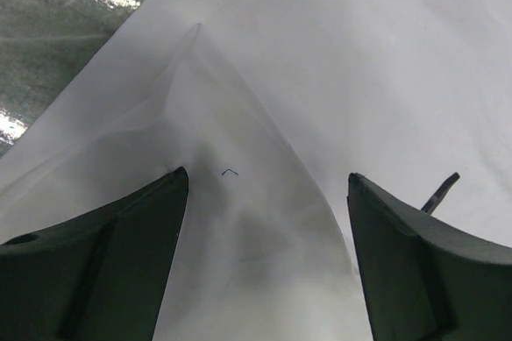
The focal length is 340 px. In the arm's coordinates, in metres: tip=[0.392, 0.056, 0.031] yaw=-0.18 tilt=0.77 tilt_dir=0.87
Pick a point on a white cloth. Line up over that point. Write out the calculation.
White cloth: at (394, 53)
Going straight down, the gripper lands at: (249, 167)
Gap right in the picture ~ 0.083 m
Gap up in the picture ~ 0.055 m
Picture right, in the arm's axes = (cos(yaw), sin(yaw)) = (cos(-0.18), sin(-0.18)) = (0.984, -0.179)
Picture up, in the arm's axes = (-sin(yaw), cos(yaw)) = (0.179, 0.984)
Move = gap right * picture right + gap up * picture up = 0.083 * (0.984, -0.179) + 0.055 * (0.179, 0.984) = (0.092, 0.039) m
Target = tip + move = (0.392, 0.056) + (0.092, 0.039) = (0.484, 0.095) m
Length of the move = sqrt(0.092**2 + 0.039**2) = 0.100 m
Lined up already (within 0.02 m)? 0.100 >= 0.02, so no
